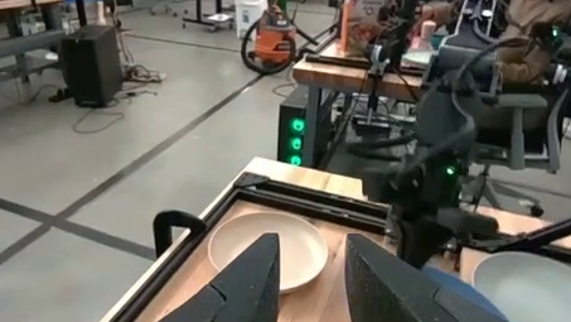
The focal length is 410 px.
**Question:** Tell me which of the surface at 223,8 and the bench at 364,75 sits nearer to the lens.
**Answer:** the bench at 364,75

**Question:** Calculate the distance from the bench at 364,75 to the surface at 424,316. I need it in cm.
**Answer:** about 171 centimeters

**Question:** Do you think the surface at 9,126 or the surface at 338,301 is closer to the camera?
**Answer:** the surface at 338,301

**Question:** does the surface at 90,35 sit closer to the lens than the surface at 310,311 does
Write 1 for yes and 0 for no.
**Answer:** 0

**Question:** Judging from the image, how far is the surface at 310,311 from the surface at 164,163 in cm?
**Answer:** about 228 centimeters

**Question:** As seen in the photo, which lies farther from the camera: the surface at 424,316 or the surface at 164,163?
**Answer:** the surface at 164,163

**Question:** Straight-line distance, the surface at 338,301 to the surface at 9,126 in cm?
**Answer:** about 330 centimeters

